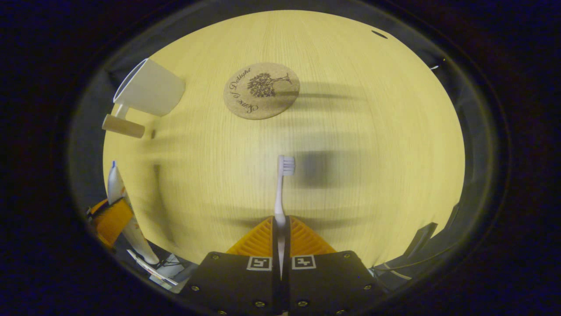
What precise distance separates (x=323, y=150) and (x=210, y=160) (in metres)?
0.127

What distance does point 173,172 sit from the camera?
161 millimetres

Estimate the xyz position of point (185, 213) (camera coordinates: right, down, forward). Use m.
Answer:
(-0.125, 0.065, 0.161)

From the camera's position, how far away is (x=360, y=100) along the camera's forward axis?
0.137 meters

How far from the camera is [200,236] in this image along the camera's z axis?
0.526 ft

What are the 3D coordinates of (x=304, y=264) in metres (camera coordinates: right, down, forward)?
(0.016, 0.060, 0.064)

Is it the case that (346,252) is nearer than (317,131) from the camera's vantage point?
Yes

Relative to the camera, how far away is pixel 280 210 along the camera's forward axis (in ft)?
0.482

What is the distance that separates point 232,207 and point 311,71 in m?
0.217

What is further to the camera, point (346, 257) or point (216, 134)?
point (216, 134)

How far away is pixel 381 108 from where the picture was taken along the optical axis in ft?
0.441

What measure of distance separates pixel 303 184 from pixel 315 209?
0.111 feet

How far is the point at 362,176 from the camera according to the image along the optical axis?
14.1 centimetres

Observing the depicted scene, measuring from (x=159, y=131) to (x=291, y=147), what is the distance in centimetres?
20.7

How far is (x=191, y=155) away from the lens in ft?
0.515

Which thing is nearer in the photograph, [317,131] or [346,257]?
[346,257]

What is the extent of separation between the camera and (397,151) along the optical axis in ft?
0.442

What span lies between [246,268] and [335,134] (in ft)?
0.511

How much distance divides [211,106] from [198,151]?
0.222 ft

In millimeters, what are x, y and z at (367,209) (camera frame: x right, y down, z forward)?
(107, 50, 141)

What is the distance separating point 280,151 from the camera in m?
0.147
